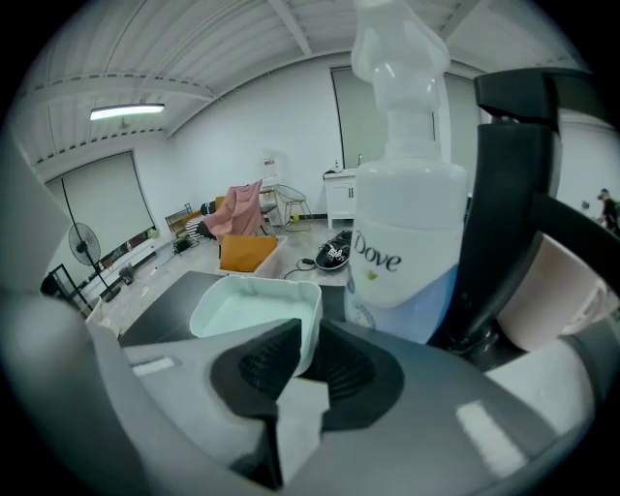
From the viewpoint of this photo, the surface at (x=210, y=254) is 6.9 feet away.
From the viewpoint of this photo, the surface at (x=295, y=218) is 8.8 feet away.
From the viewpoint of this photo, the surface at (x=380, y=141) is 6.3 feet away.
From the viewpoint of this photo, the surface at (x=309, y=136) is 6.7 feet away.
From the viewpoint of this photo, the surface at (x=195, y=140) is 7.7 feet away.
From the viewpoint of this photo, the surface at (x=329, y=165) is 7.2 feet away.
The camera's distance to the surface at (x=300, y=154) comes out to 7.2 feet.
